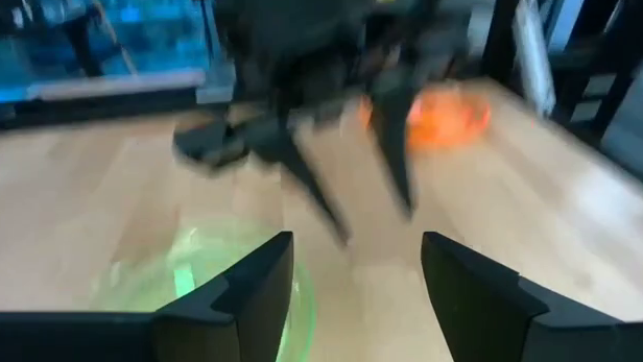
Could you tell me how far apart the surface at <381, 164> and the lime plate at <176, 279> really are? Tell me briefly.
Just about 219mm.
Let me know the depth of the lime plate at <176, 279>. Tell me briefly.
Maybe 251mm.
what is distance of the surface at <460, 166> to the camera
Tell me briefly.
The camera is 347mm from the surface at <460, 166>.
